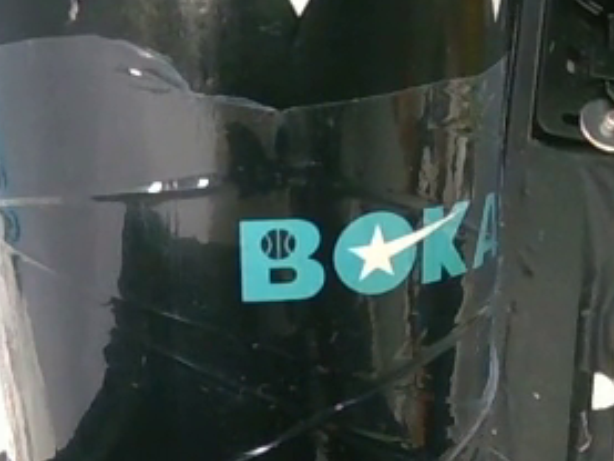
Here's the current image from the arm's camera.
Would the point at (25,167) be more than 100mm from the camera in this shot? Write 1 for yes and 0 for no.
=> 0
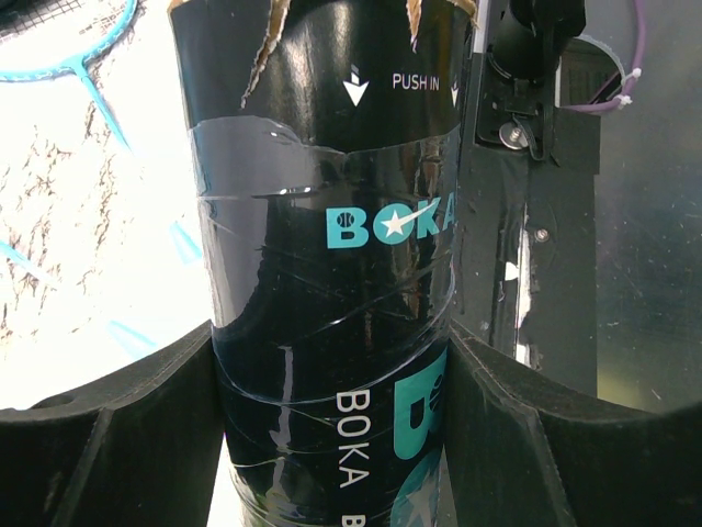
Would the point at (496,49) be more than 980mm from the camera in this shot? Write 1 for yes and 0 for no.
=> 0
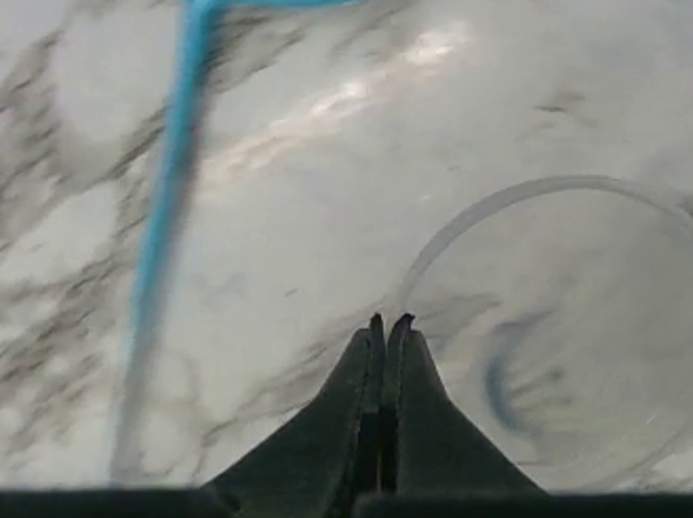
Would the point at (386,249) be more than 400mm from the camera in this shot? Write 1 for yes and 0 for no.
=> 0
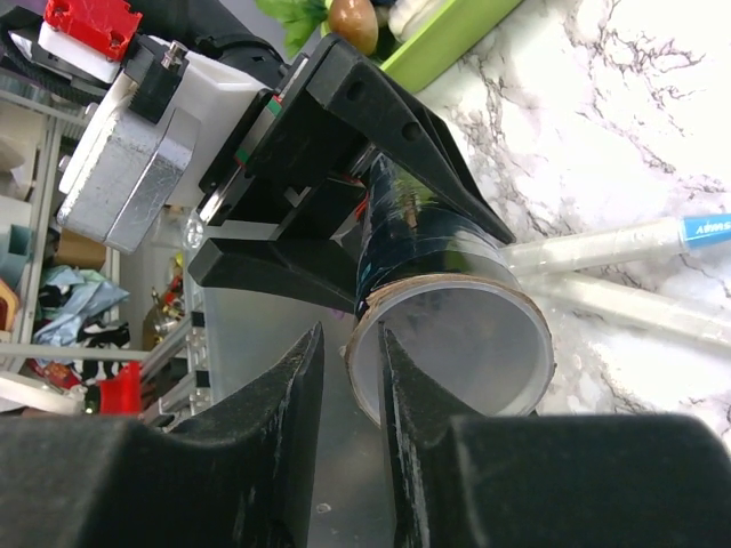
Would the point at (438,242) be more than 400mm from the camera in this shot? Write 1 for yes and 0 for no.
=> 0
